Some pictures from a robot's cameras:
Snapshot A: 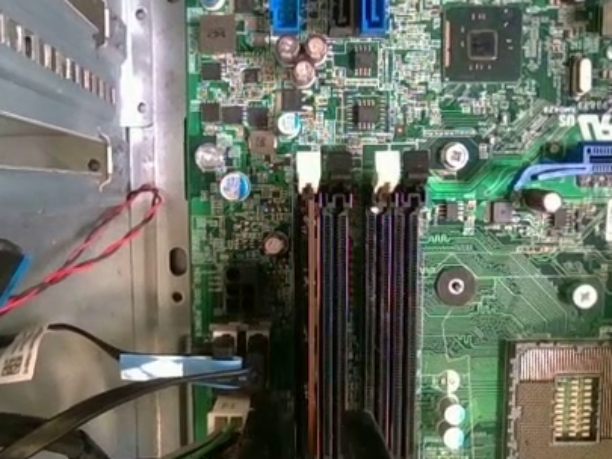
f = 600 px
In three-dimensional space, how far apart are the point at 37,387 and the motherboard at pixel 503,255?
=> 15.4 centimetres
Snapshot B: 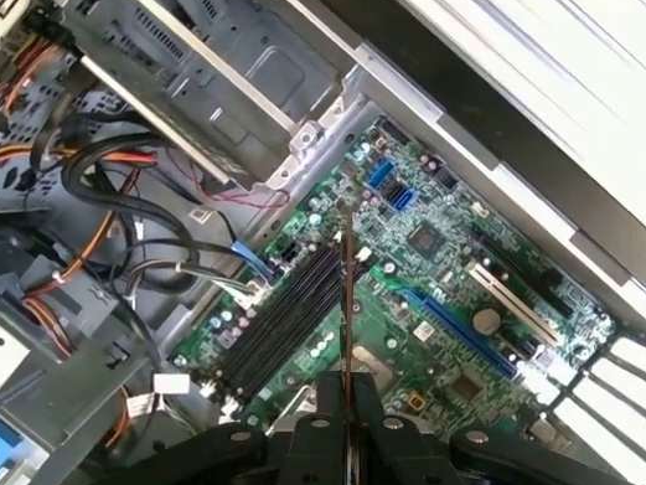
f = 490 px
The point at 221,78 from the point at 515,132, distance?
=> 23.8 centimetres
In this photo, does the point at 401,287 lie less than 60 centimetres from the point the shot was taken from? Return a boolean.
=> True
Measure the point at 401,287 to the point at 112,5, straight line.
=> 25.7 centimetres
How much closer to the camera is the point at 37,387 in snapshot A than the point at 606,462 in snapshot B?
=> 12.1 centimetres
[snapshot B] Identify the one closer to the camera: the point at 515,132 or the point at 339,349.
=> The point at 515,132
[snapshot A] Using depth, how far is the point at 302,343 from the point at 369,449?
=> 5.0 centimetres
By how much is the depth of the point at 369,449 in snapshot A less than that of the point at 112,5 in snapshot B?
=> 10.8 centimetres
